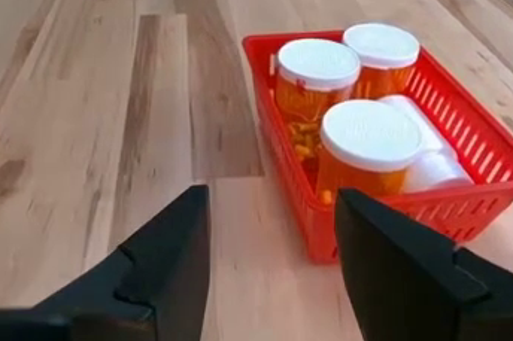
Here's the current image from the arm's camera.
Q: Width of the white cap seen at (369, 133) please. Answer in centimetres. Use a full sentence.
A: The width across the white cap seen at (369, 133) works out to 4.4 centimetres.
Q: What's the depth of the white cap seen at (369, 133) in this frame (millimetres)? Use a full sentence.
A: Along the camera's viewing axis, the white cap seen at (369, 133) is 218 millimetres out.
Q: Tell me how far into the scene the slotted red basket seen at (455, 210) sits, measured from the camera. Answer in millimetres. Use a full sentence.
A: The estimated depth of the slotted red basket seen at (455, 210) from the camera is 217 millimetres.
